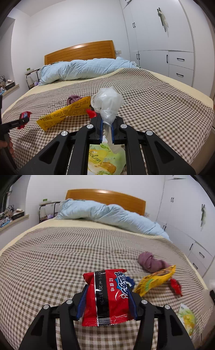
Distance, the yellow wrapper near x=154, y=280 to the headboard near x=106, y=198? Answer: approximately 181.4 cm
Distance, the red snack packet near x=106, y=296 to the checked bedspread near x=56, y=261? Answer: approximately 23.1 cm
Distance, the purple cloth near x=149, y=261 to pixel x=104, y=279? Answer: approximately 22.7 cm
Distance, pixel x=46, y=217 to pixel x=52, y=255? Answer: approximately 162.2 cm
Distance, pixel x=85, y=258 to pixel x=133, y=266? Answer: approximately 17.0 cm
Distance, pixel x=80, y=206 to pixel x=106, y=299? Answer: approximately 103.0 cm
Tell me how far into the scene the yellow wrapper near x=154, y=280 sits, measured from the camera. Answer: approximately 15.7 cm
